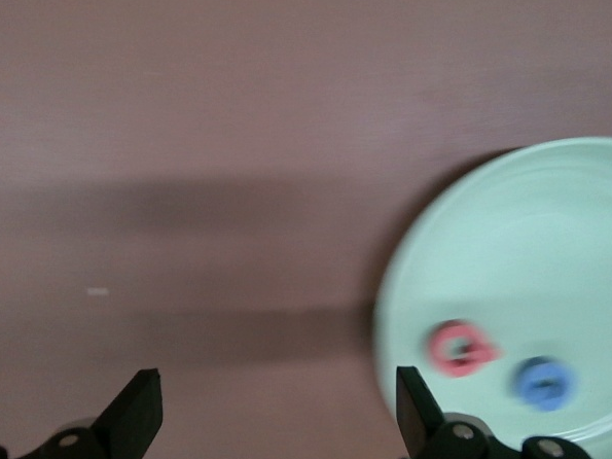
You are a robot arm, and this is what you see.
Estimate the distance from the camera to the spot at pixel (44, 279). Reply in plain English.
The z-distance from the camera to the spot at pixel (44, 279) is 9.3 inches.
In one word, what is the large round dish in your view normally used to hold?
Food
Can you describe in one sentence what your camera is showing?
A round, pale green plate holding a small red ring-shaped object and a small round blue object sits on a brownish surface, with black gripper fingers at the bottom edge.
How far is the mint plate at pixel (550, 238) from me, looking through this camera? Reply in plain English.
The depth of the mint plate at pixel (550, 238) is 8.7 inches.
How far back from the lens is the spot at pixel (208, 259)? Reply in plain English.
Looking through the camera, the spot at pixel (208, 259) is about 9.2 inches away.
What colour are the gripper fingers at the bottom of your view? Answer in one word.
Black
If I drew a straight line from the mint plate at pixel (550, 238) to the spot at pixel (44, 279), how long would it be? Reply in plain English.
The vector from the mint plate at pixel (550, 238) to the spot at pixel (44, 279) has a length of 11.6 inches.
